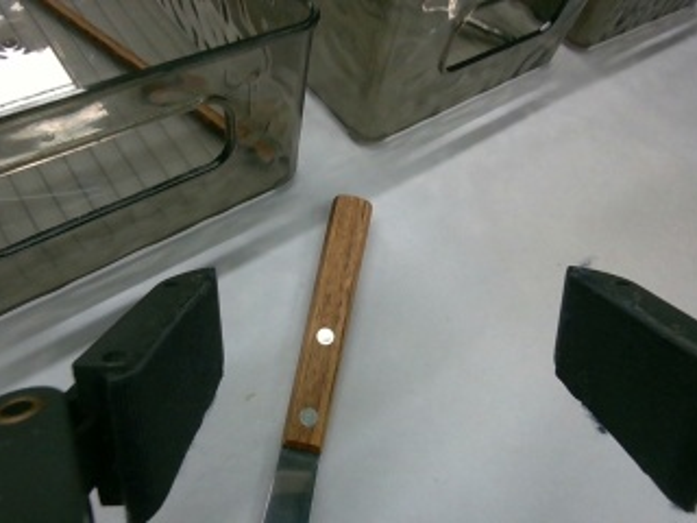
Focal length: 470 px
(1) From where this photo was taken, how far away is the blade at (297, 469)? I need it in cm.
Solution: 14.7 cm
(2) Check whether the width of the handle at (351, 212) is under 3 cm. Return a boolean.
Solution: true
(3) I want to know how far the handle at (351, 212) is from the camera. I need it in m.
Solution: 0.189 m
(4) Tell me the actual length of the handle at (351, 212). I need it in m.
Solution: 0.098 m
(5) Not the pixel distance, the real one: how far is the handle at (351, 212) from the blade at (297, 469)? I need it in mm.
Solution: 96 mm
